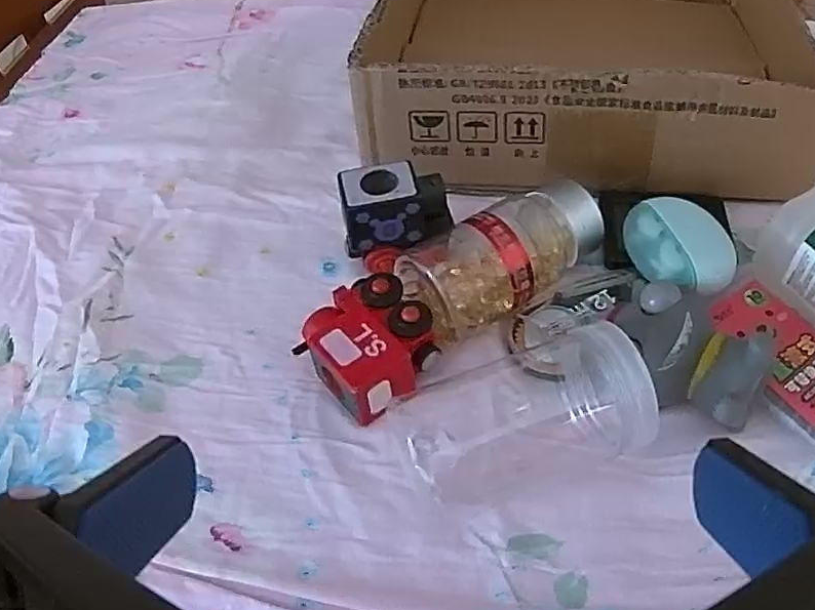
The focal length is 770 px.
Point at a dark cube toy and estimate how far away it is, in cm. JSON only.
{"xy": [389, 206], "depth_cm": 33.8}
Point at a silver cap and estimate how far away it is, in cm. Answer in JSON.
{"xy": [577, 206], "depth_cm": 34.2}
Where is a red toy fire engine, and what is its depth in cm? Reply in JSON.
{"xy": [372, 344], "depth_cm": 30.4}
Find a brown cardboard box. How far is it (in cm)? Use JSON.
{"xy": [646, 90], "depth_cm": 35.3}
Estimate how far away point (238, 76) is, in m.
0.494
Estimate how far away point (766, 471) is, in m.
0.117
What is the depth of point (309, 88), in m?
0.484
